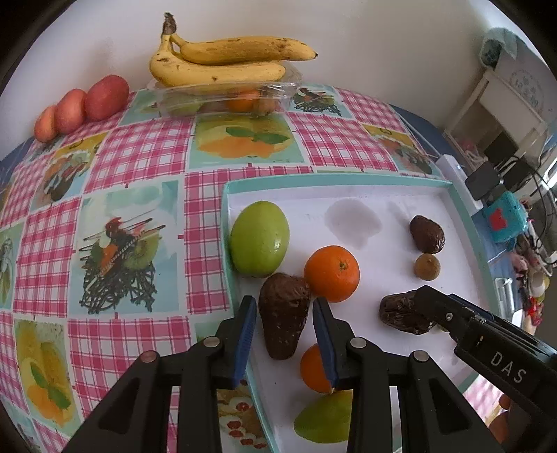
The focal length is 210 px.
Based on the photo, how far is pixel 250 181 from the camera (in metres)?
0.151

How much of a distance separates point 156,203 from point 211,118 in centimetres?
13.5

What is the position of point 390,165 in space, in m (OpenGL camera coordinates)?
(0.137, 0.101, -0.233)

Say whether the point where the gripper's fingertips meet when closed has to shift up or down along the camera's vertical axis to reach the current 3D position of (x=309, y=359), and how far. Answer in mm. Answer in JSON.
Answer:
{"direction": "down", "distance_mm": 34}

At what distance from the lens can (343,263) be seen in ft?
0.437

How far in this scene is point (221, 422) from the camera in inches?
4.14

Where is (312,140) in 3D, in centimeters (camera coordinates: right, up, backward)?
(3.5, 11.9, -22.3)

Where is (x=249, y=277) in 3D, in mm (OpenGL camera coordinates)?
(-23, -23, -148)

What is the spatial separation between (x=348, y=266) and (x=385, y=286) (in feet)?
0.200

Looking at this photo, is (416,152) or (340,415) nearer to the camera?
(340,415)

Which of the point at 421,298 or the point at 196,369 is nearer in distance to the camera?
the point at 196,369

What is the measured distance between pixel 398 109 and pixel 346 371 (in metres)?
0.530

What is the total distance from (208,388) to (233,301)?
69mm

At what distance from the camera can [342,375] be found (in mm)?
64

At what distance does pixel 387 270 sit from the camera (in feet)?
0.567

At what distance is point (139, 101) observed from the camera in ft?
0.746

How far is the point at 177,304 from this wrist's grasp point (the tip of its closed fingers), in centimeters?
7.4

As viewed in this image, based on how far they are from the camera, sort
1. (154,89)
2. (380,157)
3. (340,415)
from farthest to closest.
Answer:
(380,157) > (154,89) > (340,415)

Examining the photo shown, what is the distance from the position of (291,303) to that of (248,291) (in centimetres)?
4.1

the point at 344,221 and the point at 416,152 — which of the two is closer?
the point at 344,221

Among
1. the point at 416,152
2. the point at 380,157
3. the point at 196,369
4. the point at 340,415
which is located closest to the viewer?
the point at 196,369

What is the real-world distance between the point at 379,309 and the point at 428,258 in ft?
0.229

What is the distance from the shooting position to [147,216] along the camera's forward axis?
0.155 m

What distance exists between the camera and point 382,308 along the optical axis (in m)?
0.147

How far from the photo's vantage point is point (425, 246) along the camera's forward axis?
0.571 ft

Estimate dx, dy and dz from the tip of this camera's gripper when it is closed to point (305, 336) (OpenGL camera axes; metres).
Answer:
(0.016, -0.029, -0.009)

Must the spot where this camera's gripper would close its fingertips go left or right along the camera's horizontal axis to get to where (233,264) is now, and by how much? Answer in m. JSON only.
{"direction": "left", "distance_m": 0.031}
